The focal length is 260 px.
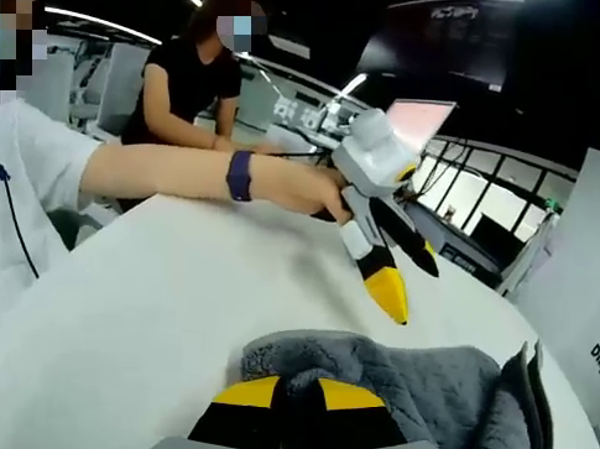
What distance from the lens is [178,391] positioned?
102 mm

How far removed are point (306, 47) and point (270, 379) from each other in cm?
521.8

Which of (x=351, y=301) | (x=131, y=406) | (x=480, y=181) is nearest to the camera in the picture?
(x=131, y=406)

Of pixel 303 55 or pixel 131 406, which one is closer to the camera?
pixel 131 406

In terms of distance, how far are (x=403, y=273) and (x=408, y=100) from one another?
0.574 m

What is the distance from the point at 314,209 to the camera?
29.7 centimetres

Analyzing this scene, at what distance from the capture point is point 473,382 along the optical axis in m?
0.176

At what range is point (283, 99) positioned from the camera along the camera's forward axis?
5.446 m

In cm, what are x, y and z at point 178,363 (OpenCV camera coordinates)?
(-6.7, 7.4, 11.7)

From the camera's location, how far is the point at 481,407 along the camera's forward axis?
14.5 cm

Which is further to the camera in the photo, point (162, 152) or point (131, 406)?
point (162, 152)

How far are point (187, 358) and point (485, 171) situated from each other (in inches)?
194.09

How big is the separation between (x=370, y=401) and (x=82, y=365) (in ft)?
0.448

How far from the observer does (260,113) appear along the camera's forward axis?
5537 millimetres

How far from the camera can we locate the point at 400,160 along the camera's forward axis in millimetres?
228

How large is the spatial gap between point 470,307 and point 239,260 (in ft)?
1.586

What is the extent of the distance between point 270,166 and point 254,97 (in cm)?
597.3

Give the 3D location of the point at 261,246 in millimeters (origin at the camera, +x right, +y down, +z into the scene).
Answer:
(-41, 24, 277)

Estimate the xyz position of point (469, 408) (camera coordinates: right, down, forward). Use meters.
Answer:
(0.143, 0.144, 0.141)

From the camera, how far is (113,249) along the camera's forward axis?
6.57 inches

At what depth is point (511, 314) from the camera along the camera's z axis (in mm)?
608

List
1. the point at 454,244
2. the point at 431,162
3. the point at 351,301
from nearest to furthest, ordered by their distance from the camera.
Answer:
1. the point at 351,301
2. the point at 454,244
3. the point at 431,162
